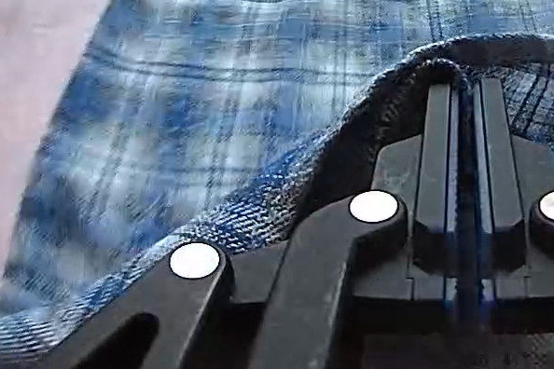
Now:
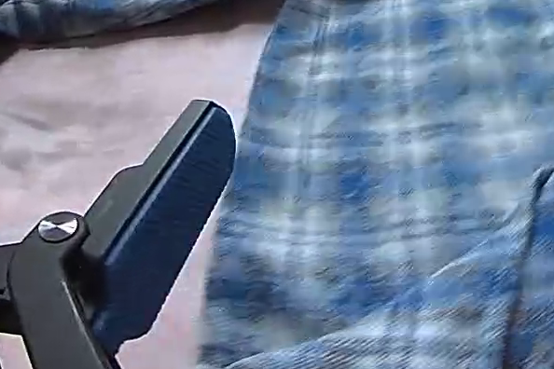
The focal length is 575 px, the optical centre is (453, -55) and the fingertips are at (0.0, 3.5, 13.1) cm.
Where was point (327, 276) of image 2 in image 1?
[130, 211]
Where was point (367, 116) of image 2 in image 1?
[211, 48]
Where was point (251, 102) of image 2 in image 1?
[102, 21]
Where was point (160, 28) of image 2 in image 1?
out of view
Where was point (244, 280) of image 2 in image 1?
[54, 203]
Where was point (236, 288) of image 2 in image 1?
[45, 209]
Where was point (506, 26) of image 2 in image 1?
out of view
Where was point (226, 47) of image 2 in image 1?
out of view
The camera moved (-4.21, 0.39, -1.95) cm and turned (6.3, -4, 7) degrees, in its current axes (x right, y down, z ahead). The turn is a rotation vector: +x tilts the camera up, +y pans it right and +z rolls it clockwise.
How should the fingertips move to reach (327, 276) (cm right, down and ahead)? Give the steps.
Match in image 1: (130, 211)
Lens distortion: too large to triangulate
Estimated depth: about 17.1 cm
Right of the camera: about -4.3 cm
Down from the camera: about 11.4 cm
Offset = (right, down, depth) - fingertips = (-4.3, 11.4, 17.1) - (0.0, 3.5, 13.1) = (-4.3, 7.9, 4.0) cm
Between the fingers? no
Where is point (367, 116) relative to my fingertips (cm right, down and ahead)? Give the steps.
Match in image 1: (211, 48)
Lens distortion: too large to triangulate
Estimated depth: about 24.9 cm
Right of the camera: about -3.8 cm
Down from the camera: about 7.7 cm
Offset = (right, down, depth) - fingertips = (-3.8, 7.7, 24.9) - (0.0, 3.5, 13.1) = (-3.8, 4.2, 11.8) cm
Between the fingers? no
